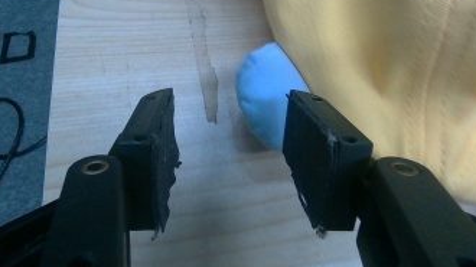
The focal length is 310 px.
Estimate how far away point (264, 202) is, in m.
0.130
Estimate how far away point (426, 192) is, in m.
0.062
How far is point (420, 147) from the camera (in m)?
0.116
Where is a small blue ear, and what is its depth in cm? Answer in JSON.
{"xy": [269, 77], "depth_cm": 13.3}
